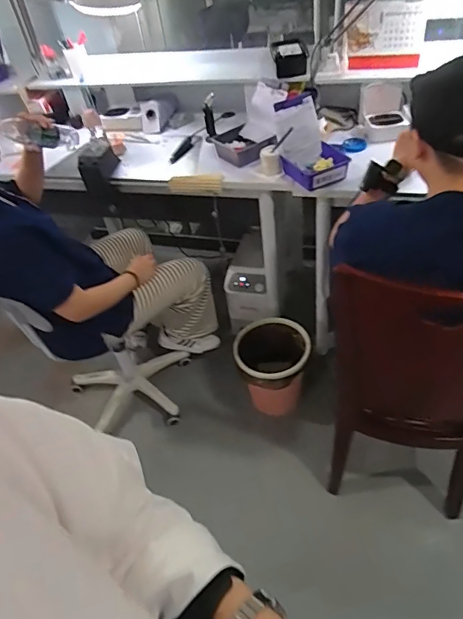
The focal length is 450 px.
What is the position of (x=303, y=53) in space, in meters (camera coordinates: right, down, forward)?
(0.246, -0.874, 1.511)

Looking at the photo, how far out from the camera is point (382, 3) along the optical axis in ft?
4.50

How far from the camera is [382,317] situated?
0.89 metres

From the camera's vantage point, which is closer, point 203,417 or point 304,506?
point 304,506

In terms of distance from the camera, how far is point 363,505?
4.681ft

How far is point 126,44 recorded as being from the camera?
5.747 ft

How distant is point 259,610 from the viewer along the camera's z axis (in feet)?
1.17

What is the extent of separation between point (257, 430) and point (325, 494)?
12.87 inches

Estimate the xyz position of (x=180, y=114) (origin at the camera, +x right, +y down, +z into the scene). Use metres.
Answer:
(-0.203, -0.783, 1.789)

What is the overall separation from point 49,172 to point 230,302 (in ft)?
2.74

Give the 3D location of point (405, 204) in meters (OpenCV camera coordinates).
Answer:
(0.347, -0.209, 0.885)

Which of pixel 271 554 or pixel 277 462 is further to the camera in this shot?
pixel 277 462

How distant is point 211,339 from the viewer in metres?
1.86

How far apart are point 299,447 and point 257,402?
0.23 meters

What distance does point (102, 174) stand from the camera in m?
1.50

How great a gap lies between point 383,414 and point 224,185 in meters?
0.83

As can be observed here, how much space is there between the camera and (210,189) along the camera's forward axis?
1463 mm

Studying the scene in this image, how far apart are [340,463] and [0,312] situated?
1.69m

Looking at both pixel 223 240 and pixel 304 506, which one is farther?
pixel 223 240

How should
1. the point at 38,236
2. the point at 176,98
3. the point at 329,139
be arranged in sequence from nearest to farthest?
the point at 38,236 < the point at 329,139 < the point at 176,98

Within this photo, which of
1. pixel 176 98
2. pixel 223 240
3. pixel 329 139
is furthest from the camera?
pixel 223 240

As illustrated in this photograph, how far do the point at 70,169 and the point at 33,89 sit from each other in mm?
513

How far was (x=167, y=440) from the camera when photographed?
168.7 centimetres
